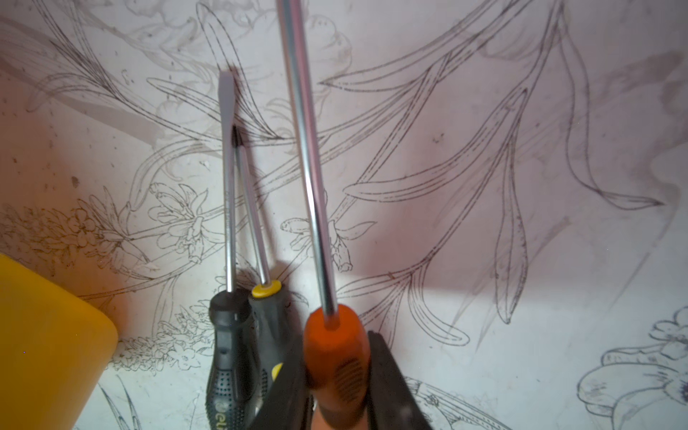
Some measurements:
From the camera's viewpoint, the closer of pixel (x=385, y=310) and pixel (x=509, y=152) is pixel (x=509, y=152).
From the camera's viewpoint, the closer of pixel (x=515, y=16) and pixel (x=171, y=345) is pixel (x=515, y=16).
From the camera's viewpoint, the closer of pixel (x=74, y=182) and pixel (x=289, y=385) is pixel (x=289, y=385).
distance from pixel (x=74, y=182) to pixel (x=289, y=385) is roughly 16.9cm
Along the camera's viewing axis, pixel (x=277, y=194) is 12.0cm out.
